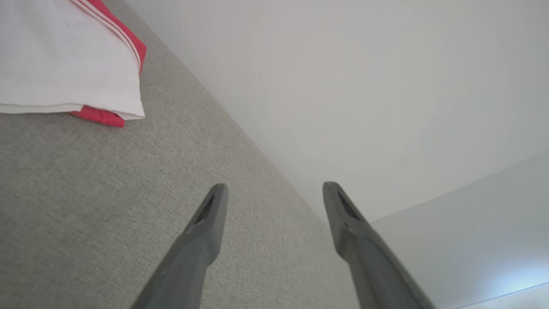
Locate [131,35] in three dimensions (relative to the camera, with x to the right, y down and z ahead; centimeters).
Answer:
(-14.0, -11.6, 23.0)

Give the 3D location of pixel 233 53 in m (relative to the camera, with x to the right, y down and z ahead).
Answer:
(-0.092, -0.224, 0.530)

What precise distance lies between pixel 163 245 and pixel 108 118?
115 mm

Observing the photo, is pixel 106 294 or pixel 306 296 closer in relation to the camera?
pixel 106 294

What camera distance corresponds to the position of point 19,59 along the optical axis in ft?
0.500

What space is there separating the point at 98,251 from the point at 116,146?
0.087 meters

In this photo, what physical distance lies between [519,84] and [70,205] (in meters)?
0.851

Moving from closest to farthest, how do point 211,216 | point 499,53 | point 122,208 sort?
point 211,216 → point 122,208 → point 499,53

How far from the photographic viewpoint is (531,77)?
538 millimetres

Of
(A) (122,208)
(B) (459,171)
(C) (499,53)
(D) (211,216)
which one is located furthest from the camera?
(B) (459,171)

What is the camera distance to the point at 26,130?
155 mm

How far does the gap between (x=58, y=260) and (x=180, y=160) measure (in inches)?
5.28

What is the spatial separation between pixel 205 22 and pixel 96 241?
47.7cm

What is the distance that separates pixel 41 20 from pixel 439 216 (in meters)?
1.027

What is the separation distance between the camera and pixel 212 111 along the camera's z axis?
375 millimetres

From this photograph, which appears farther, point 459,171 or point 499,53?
point 459,171

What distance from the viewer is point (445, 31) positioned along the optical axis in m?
0.490

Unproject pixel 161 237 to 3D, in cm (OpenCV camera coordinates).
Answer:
(-9.3, 6.8, 19.6)

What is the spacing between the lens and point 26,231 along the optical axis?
5.18 inches

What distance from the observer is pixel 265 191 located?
376 millimetres

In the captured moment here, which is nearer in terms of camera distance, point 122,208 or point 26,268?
point 26,268

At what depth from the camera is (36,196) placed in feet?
0.470

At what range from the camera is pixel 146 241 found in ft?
0.607
